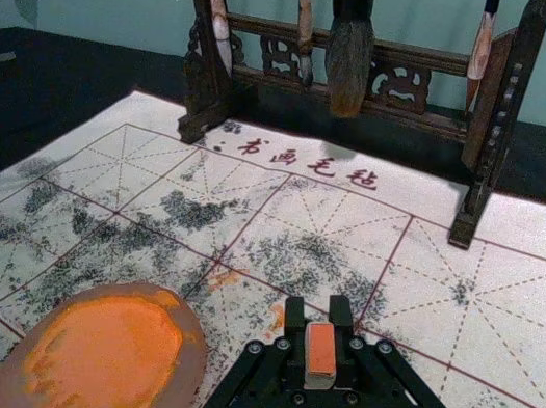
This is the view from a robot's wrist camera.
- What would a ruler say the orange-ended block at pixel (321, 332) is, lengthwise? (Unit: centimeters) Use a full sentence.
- The length of the orange-ended block at pixel (321, 332) is about 1.7 centimeters.
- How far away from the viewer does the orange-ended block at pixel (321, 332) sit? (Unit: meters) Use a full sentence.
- The distance between the lens and the orange-ended block at pixel (321, 332) is 0.140 meters.
